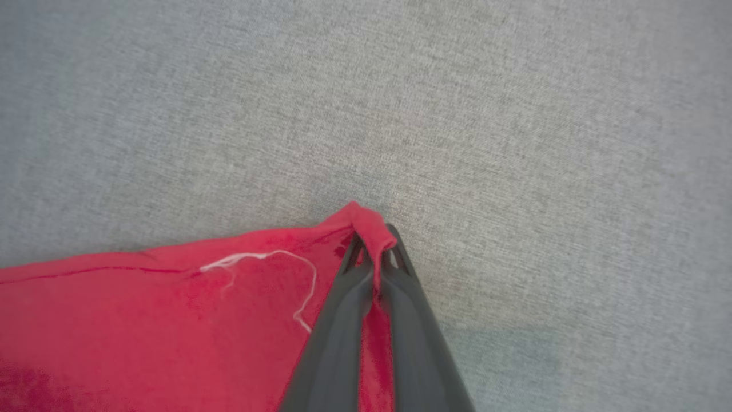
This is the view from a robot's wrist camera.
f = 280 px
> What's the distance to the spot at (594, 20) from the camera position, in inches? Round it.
5 inches.
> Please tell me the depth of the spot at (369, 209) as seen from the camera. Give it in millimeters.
109 millimeters.
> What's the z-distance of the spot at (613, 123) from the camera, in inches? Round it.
5 inches.
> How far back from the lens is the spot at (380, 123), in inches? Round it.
4 inches.
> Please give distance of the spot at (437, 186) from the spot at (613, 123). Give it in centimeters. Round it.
8 centimeters.
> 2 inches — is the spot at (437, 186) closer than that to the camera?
No.
